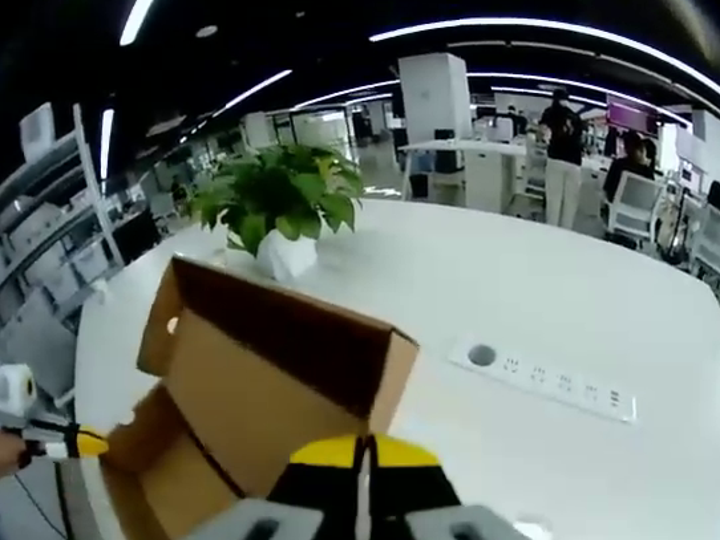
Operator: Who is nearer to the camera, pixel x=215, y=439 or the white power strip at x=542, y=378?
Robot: Pixel x=215, y=439
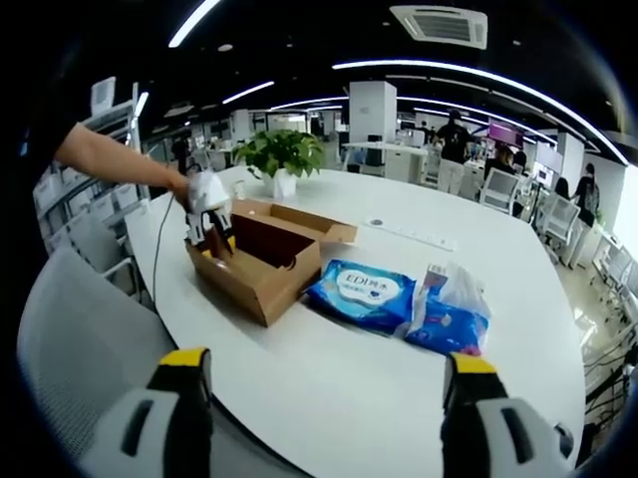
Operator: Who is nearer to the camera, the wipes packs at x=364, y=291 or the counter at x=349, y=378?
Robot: The counter
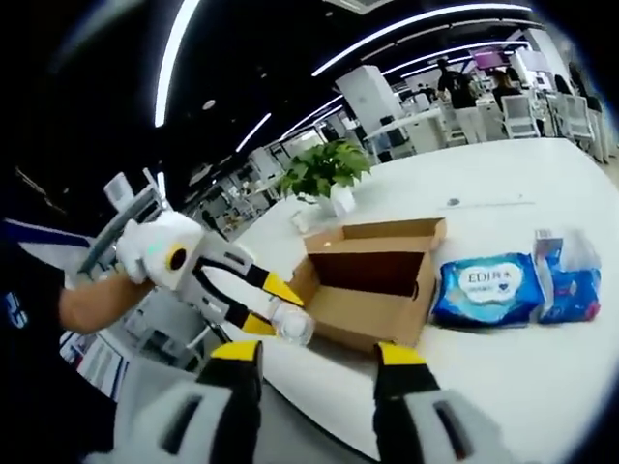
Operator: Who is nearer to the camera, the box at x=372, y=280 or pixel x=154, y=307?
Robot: The box at x=372, y=280
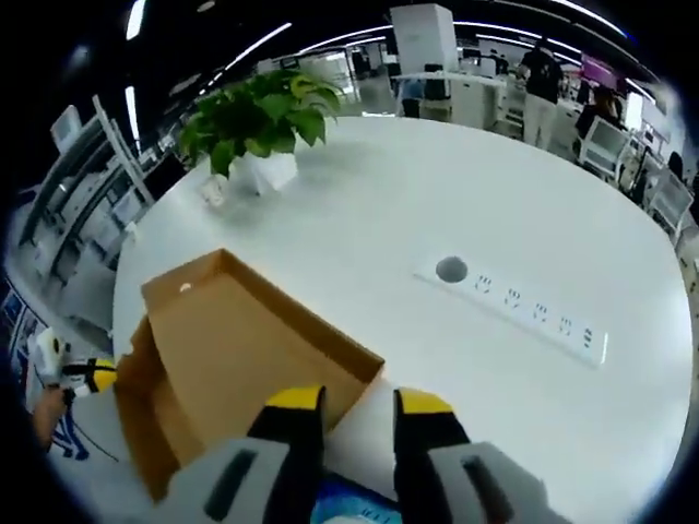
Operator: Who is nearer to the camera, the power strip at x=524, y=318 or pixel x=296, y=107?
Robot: The power strip at x=524, y=318
